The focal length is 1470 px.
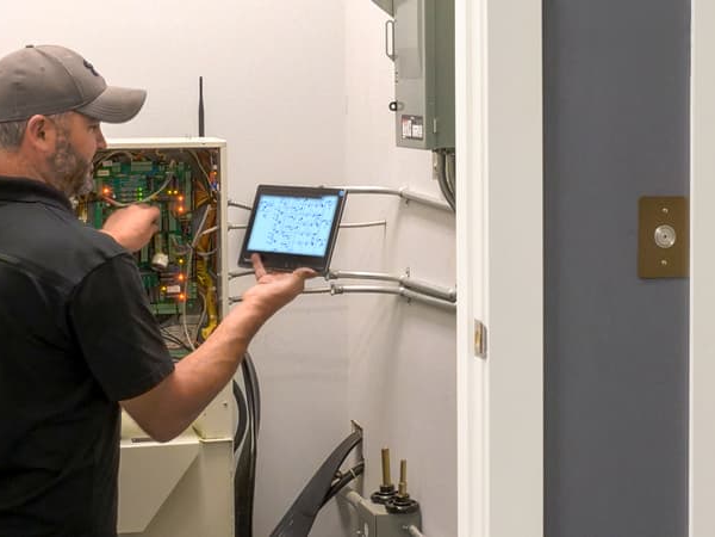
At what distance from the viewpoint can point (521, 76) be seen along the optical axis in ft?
6.53

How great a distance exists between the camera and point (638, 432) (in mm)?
2120

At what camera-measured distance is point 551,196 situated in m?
2.04

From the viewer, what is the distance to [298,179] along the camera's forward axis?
483cm

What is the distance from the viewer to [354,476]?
15.9ft

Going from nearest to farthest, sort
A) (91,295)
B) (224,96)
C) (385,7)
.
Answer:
(91,295) → (385,7) → (224,96)

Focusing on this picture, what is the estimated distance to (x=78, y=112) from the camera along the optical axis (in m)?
2.66

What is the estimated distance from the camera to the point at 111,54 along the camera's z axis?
4659 mm

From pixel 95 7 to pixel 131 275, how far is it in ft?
8.00

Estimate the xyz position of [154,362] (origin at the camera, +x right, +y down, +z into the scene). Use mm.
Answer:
(-322, 149, 2370)

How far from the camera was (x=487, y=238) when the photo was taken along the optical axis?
6.65ft

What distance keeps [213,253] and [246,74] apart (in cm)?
79

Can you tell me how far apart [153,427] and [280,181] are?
2.40 metres

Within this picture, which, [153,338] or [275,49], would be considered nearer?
[153,338]

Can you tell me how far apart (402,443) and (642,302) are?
2518mm

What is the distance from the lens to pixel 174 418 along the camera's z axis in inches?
97.8

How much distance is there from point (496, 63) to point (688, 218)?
0.36 meters

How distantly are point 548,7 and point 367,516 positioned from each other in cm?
270

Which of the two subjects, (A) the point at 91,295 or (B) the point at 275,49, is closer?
(A) the point at 91,295

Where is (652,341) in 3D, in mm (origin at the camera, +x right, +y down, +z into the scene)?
(424, 105, 2094)

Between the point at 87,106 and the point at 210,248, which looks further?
the point at 210,248

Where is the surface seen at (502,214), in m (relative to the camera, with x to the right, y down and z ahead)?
(0.20, -0.07, 2.02)

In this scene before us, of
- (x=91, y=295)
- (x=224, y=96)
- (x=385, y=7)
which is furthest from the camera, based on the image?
(x=224, y=96)
